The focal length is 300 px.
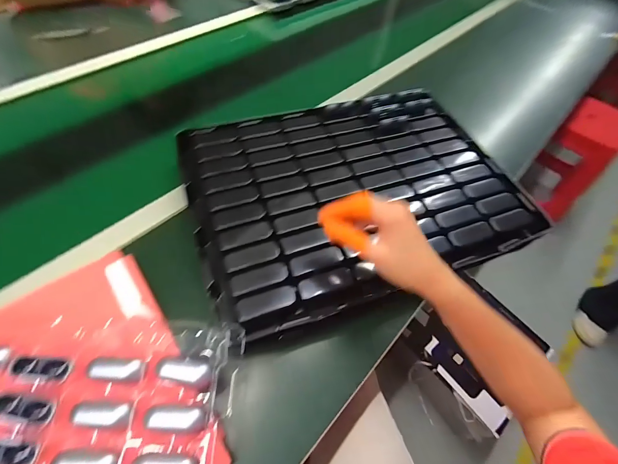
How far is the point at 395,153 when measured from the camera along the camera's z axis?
0.476 m

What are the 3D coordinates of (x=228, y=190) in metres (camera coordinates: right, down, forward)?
(-0.111, -0.058, 0.417)

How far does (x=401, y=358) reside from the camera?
3.234 feet

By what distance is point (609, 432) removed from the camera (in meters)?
1.806

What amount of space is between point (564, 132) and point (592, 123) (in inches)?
5.68

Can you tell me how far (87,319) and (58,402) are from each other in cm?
8.1

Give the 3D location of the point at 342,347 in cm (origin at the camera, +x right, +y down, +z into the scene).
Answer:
(4.8, 16.6, 43.4)

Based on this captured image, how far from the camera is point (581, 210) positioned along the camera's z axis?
1.166 metres

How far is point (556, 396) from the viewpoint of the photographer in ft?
1.001

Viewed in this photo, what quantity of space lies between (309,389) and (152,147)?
0.459m

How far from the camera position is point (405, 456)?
0.504m

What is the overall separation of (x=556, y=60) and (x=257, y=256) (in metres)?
2.715

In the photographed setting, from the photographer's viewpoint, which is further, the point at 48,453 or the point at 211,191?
the point at 211,191

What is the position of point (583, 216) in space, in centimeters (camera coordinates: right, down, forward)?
(106.1, -6.0, 116.0)

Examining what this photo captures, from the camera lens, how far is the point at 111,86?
0.712m

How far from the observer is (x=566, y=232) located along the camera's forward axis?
1220 millimetres

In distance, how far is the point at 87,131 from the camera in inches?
27.83

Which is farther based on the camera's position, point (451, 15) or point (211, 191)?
point (451, 15)

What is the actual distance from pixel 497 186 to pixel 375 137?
0.662 ft

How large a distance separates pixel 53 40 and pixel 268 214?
751 mm

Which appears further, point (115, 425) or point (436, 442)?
point (436, 442)

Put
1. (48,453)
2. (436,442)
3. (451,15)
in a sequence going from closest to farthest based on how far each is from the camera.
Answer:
(48,453) < (436,442) < (451,15)

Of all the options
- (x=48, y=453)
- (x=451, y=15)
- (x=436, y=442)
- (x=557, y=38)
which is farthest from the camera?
(x=557, y=38)
